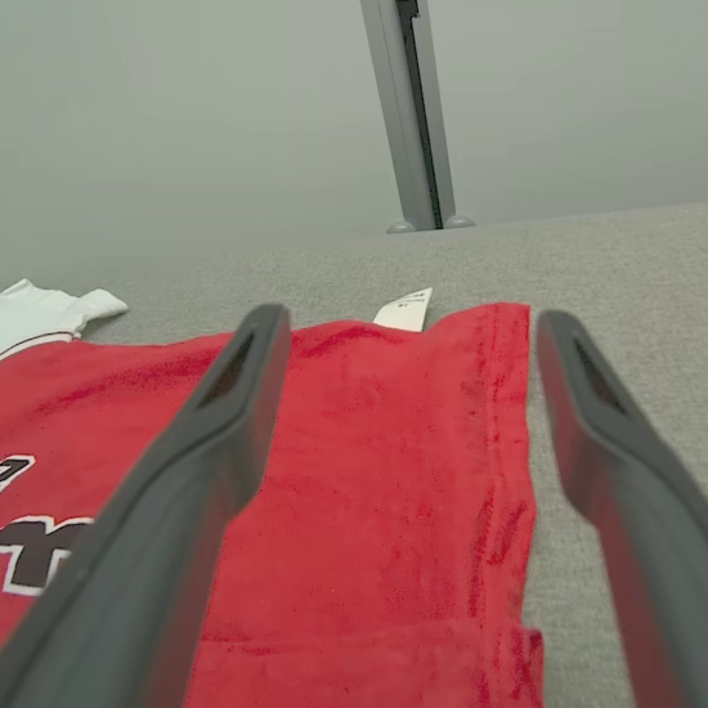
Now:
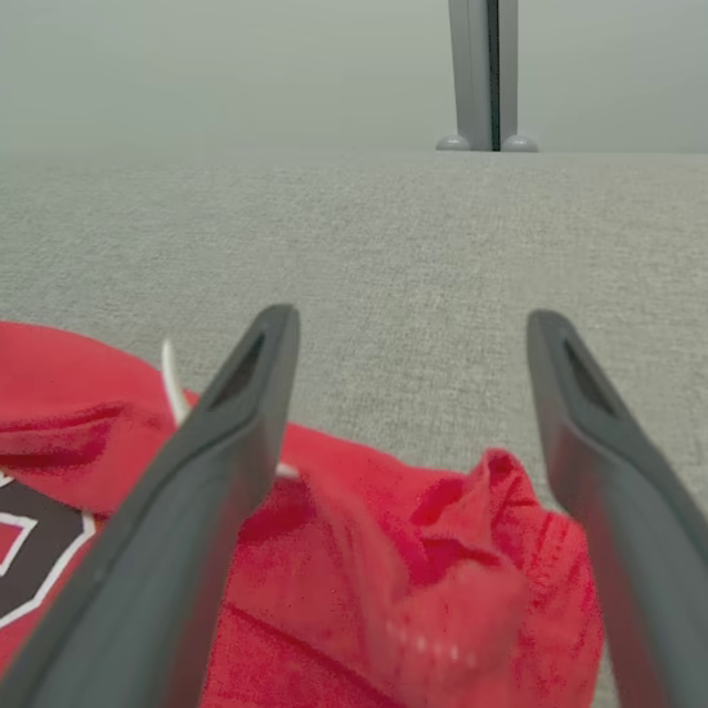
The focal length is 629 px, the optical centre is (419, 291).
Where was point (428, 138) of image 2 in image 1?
[377, 226]
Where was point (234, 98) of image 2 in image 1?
[199, 211]
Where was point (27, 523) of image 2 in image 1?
hidden
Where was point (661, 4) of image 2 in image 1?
[559, 95]
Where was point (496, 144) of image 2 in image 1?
[439, 225]
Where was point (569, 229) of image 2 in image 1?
[500, 282]
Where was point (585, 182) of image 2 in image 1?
[510, 245]
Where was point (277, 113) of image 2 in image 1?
[239, 220]
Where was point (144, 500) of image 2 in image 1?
on the gripper
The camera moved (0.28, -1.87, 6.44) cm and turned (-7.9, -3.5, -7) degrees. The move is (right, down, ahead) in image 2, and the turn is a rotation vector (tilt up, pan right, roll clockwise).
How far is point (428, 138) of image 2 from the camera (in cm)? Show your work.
In image 1: (377, 226)
Lens distortion: small
Without the rotation = (377, 226) rotated by (7.9, 3.5, 7) degrees = (429, 134)
Disparity in y = 134 - 138 = -4 px, too small to triangulate
Depth by eye ≈ 68.3 cm
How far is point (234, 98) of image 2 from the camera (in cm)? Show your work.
In image 1: (199, 211)
Lens distortion: small
Without the rotation = (199, 211) rotated by (7.9, 3.5, 7) degrees = (252, 99)
Disparity in x = 252 - 234 = 18 px
Pixels from centre = 252 - 419 = -167 px
Depth = (focal length · move right - pixels from centre · move ahead) / disparity = (629 · 0.28 - (-167) · 6.44) / 18 = (176.12 - (-1075.48)) / 18 = 1251.6 / 18 = 69.5 cm
